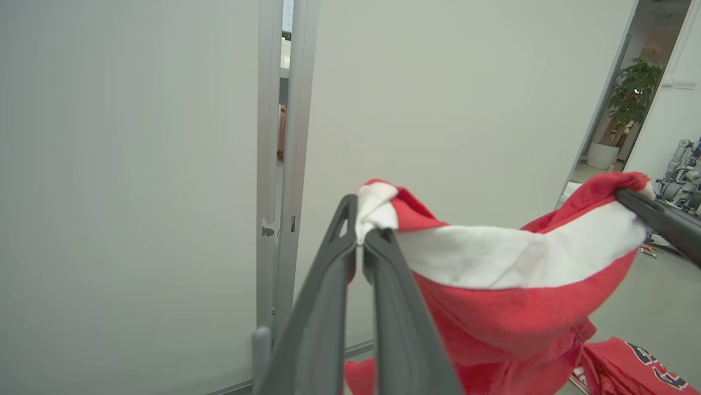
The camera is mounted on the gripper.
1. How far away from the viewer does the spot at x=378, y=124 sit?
521 millimetres
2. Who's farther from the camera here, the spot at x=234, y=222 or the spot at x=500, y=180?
the spot at x=500, y=180
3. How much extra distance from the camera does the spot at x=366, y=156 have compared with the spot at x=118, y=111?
191 millimetres
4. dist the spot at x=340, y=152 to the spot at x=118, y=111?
333 millimetres
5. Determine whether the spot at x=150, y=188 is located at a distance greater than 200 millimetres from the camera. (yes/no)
yes
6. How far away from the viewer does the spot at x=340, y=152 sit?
503 millimetres
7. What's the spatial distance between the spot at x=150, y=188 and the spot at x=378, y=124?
397 millimetres
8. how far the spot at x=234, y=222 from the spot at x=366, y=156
273 millimetres
